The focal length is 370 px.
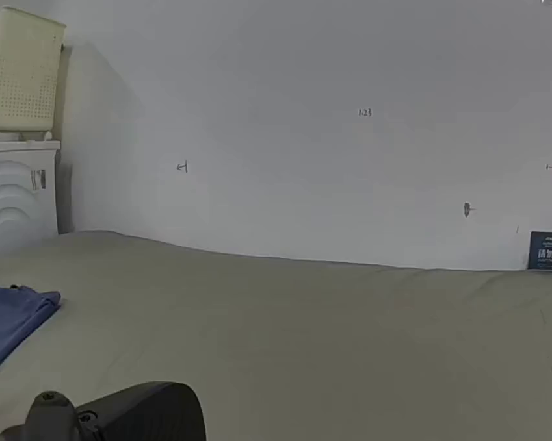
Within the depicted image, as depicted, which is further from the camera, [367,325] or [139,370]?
[367,325]

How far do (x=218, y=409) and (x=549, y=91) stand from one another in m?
1.18

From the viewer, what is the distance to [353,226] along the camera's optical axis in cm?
113.0

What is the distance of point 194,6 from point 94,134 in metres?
0.63

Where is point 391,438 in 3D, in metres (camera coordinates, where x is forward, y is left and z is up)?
(0.355, -0.109, -0.246)

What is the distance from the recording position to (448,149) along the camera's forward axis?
1.00m

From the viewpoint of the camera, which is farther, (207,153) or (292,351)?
(207,153)

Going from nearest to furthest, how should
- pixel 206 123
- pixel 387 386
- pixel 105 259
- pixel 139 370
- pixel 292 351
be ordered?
pixel 387 386 → pixel 139 370 → pixel 292 351 → pixel 105 259 → pixel 206 123

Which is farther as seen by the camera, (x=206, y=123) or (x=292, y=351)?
(x=206, y=123)

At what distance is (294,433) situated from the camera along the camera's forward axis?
0.38 meters

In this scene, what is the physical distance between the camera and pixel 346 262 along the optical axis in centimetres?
115.1

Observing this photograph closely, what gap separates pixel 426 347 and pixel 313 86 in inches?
33.82

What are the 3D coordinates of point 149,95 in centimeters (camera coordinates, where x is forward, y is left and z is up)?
(132.1, 49.7, 44.2)

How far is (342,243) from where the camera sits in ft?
3.77

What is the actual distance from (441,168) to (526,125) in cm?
30.6

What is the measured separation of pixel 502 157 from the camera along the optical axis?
3.106 ft

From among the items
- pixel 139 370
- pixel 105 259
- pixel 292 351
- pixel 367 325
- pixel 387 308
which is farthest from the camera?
pixel 105 259

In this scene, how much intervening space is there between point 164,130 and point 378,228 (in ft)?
2.74

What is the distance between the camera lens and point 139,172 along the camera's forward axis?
1375 millimetres

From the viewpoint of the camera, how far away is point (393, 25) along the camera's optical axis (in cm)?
100.4

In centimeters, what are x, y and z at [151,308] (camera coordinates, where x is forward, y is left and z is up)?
(72.9, 25.9, -17.2)

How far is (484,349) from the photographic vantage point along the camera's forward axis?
1.670 ft

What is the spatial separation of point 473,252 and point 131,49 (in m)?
1.46
